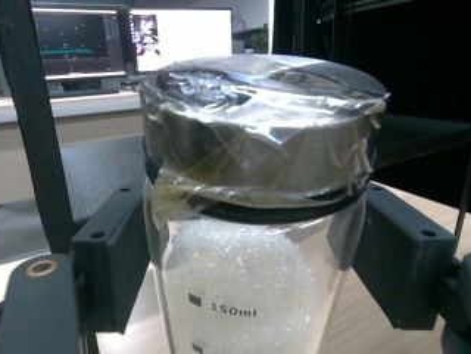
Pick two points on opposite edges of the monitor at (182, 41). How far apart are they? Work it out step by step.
Actual span ≈ 52.1 cm
Edges: (133, 41), (231, 41)
Apparent span = 231 - 133 = 98 px
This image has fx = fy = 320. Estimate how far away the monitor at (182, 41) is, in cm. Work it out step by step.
Depth = focal length * actual span / apparent span = 320 * 52.1 / 98 = 170.1 cm
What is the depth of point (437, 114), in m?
0.930
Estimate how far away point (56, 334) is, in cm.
4.8
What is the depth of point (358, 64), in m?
1.107
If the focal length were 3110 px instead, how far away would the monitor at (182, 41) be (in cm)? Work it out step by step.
Depth = focal length * actual span / apparent span = 3110 * 52.1 / 98 = 1653.4 cm
